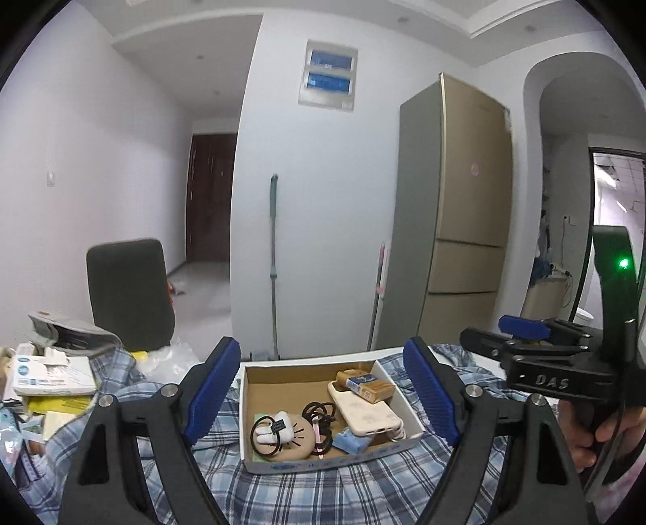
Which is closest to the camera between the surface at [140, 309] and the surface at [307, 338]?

the surface at [140, 309]

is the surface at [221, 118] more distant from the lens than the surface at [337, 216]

yes

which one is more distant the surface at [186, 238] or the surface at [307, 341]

the surface at [186, 238]

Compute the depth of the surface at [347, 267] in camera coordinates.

4.8 feet

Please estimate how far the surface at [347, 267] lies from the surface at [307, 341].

1.8 feet

